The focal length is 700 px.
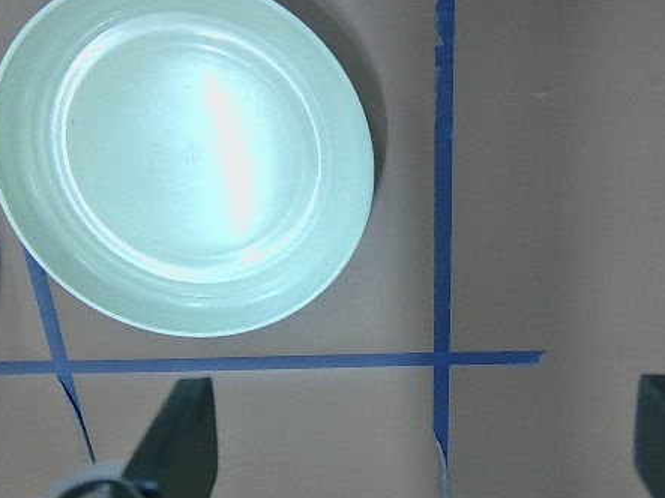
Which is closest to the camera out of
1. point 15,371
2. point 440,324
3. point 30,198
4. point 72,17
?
point 72,17

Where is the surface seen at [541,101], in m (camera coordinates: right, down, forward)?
(0.108, -0.077, 0.357)

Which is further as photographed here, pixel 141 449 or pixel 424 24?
pixel 424 24

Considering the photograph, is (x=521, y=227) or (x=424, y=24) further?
(x=521, y=227)

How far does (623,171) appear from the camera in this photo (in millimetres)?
371

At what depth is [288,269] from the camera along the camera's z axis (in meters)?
0.394

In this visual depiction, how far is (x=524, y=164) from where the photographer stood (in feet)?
1.222

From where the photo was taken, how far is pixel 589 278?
15.76 inches

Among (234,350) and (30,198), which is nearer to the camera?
(30,198)

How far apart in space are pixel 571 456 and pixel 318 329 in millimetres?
190

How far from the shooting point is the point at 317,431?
46.3 cm

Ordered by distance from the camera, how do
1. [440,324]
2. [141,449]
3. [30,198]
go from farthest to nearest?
[440,324] → [30,198] → [141,449]

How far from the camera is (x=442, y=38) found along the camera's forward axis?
1.138ft

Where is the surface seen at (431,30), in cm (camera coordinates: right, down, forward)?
(5.0, -10.9, 34.6)

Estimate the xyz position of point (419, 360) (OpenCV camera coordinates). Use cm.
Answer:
(5.4, 6.9, 43.3)

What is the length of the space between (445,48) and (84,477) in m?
0.369

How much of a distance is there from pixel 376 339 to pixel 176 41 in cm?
20.5

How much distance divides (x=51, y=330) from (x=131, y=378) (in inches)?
2.21

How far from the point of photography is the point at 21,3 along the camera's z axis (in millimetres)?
355

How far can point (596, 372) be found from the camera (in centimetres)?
42.9

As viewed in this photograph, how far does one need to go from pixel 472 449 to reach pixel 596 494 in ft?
0.311

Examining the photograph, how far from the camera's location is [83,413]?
46.9 centimetres

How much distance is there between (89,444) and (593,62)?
392 mm
